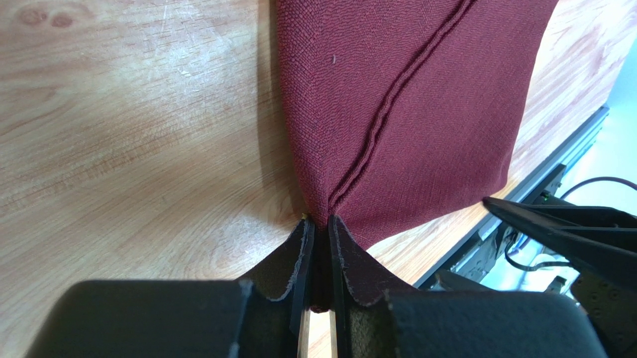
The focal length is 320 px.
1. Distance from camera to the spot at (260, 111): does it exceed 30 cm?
Nope.
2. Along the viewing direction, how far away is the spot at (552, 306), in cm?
About 3.2 cm.
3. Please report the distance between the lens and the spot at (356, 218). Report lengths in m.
0.174 m or so.
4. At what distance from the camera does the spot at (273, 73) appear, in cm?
12.0 cm from the camera.
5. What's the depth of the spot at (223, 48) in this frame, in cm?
Looks like 10.4 cm.
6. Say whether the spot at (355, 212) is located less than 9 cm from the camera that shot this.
Nope.
